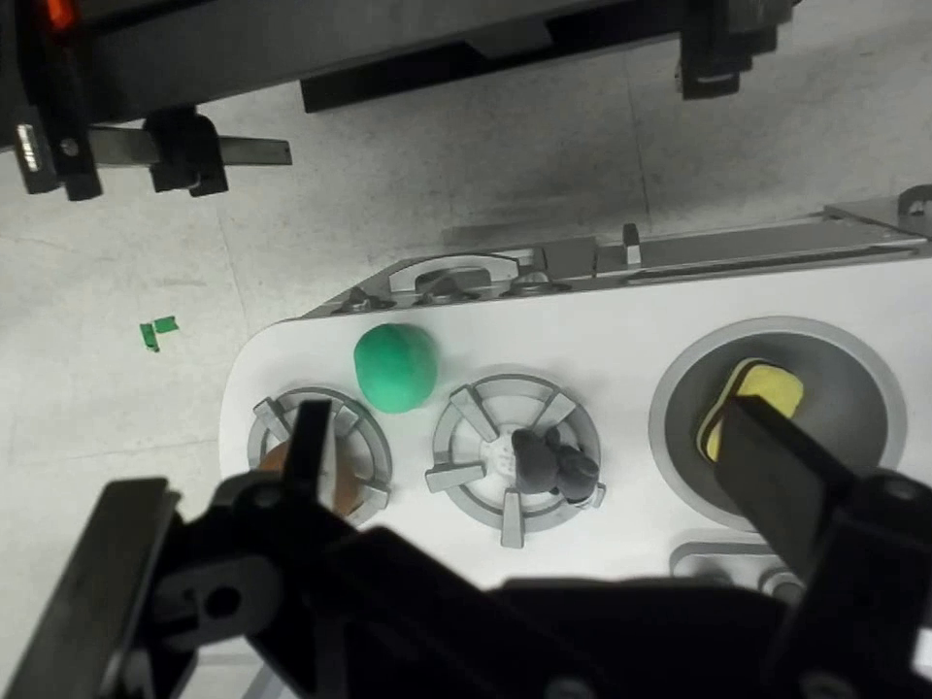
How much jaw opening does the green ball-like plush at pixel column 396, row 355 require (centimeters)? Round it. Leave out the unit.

6

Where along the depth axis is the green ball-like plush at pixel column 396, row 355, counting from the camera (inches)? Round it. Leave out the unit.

22

